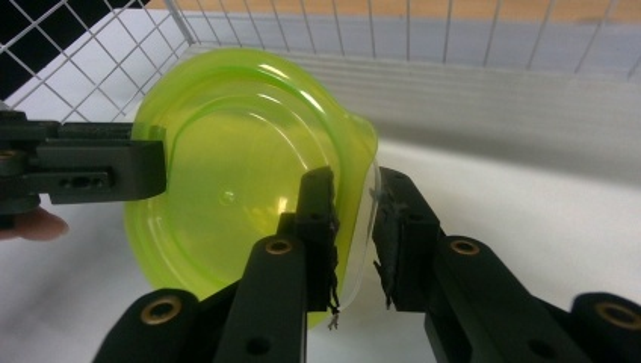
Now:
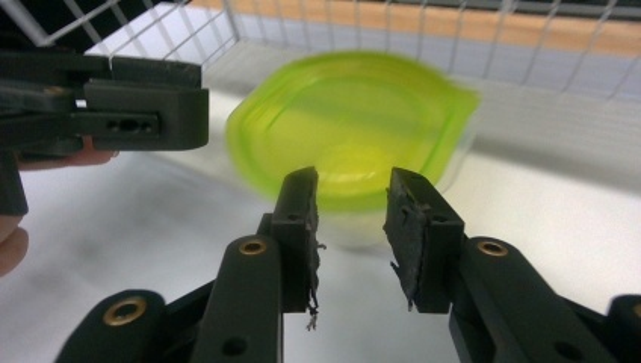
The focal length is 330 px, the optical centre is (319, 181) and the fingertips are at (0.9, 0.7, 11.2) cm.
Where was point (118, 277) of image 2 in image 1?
[80, 316]
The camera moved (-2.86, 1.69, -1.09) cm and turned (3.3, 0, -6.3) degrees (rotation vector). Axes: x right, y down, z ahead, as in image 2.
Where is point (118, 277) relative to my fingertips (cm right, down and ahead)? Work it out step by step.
In image 1: (80, 316)
Lens distortion: small
With the camera's turn undone = (80, 316) rotated by (-3.3, 0, 6.3) degrees = (60, 311)
Shift in x = 60 − 118 = -58 px
Pixels from centre = 60 − 319 = -259 px
Depth = (focal length × move right − pixels from centre × move ahead) / shift = (330 × (-2.86) − (-259) × (-1.09)) / (-58) = (-943.8 − 282.31) / (-58) = -1226.11 / (-58) = 21.1 cm
Right of the camera ≈ -13.0 cm
Down from the camera ≈ 6.3 cm
Offset = (right, down, depth) − fingertips = (-13.0, 6.3, 21.1) − (0.9, 0.7, 11.2) = (-13.9, 5.6, 9.9) cm
Between the fingers? no
